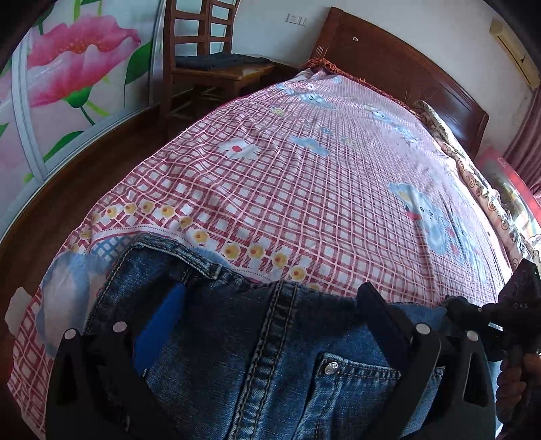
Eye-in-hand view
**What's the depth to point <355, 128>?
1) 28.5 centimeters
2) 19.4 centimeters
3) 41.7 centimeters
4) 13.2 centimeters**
3

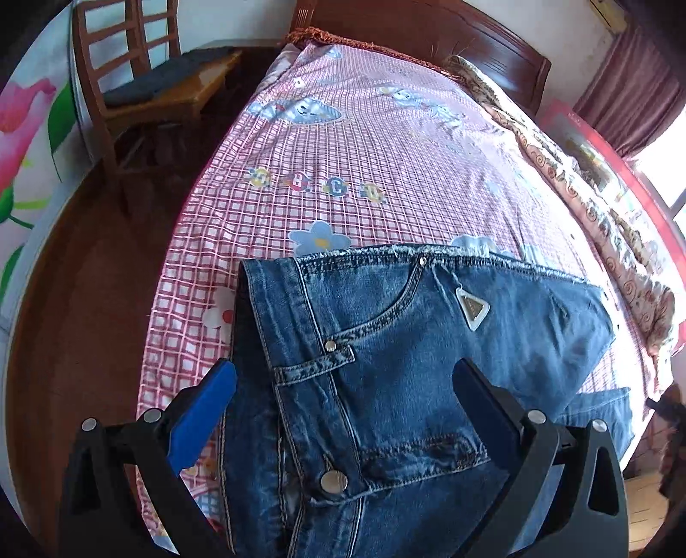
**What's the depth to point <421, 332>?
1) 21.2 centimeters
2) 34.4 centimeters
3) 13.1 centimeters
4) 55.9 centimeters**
1

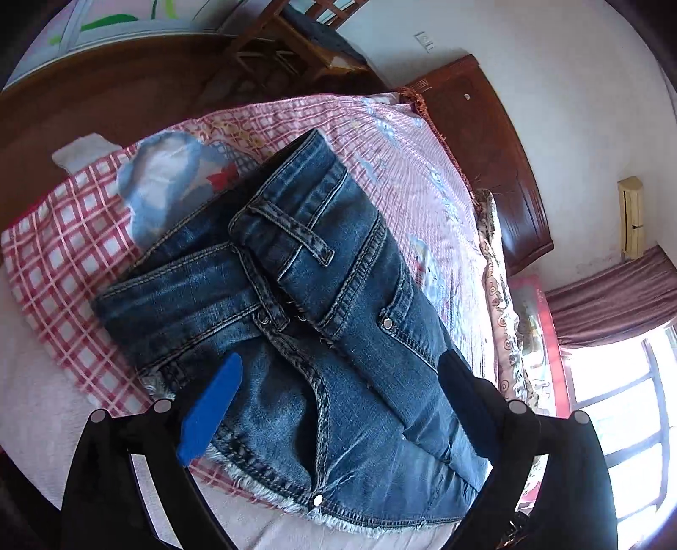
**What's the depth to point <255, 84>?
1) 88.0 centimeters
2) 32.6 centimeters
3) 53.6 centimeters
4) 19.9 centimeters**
1

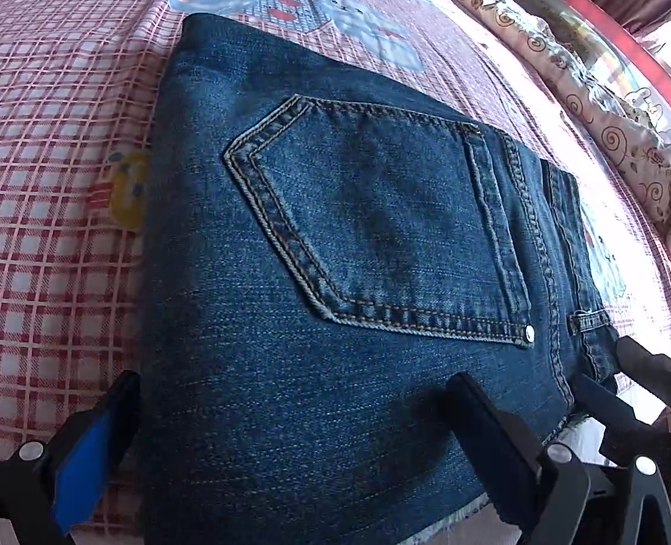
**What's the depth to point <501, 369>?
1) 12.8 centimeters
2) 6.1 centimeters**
1

